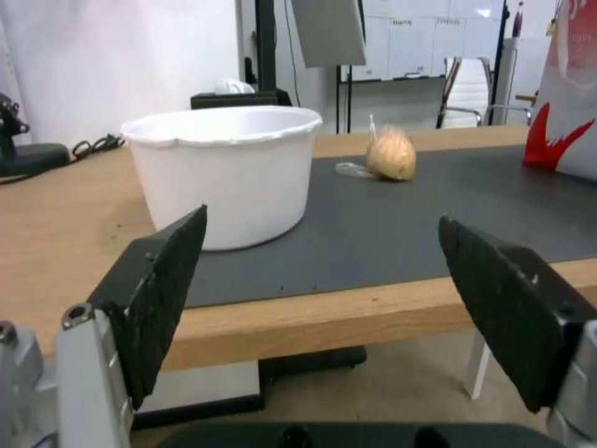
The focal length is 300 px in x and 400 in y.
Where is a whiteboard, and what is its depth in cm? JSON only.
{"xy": [411, 35], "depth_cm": 273.0}
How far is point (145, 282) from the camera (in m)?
0.08
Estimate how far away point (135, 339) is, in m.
0.07
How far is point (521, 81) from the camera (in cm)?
289.6
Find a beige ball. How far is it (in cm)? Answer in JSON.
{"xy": [390, 151], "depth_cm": 47.5}
